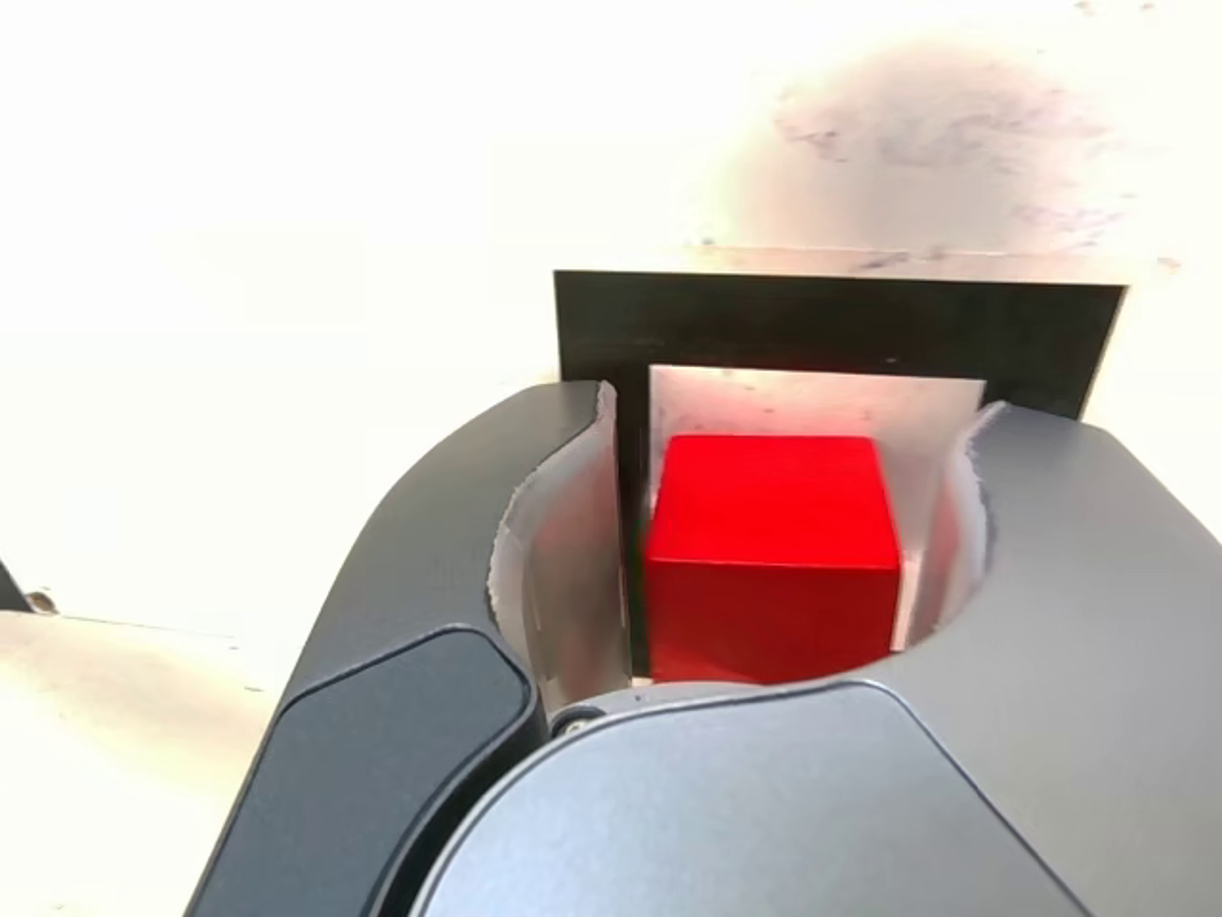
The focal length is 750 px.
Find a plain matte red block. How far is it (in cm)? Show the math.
Location: (774, 549)
Edge pixels: (646, 559), (900, 559)
Apparent size = 900 − 646 = 254 px
Actual size ≈ 3.9 cm
Distance = focal length × actual size / apparent size = 750 × 3.9 / 254 = 11.5 cm
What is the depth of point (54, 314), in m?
0.164
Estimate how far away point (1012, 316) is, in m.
0.129
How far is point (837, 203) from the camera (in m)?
0.124
